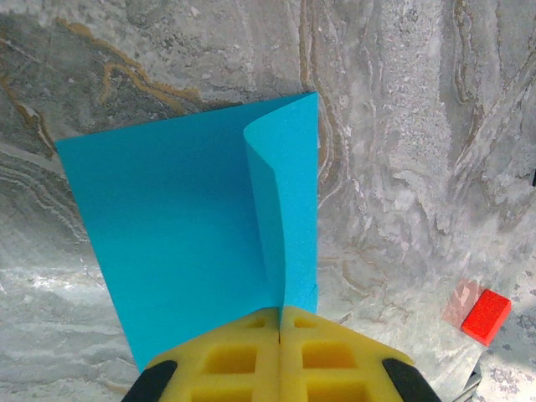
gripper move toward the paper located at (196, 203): 0.029 m left; 0.021 m up; 0.037 m forward
